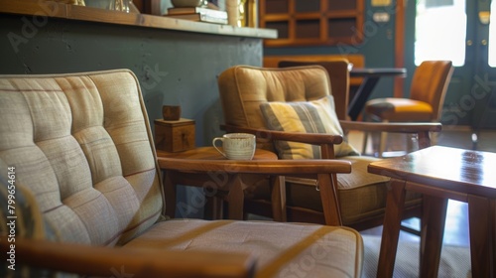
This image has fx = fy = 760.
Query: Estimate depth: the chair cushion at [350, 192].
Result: 221.0 centimeters
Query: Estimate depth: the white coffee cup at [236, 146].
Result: 208.1 centimeters
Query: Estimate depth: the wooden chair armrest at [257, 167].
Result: 191.6 centimeters
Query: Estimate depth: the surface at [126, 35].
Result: 226.6 centimeters
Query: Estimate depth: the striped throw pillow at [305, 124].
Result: 247.6 centimeters
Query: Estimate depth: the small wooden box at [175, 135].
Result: 226.8 centimeters
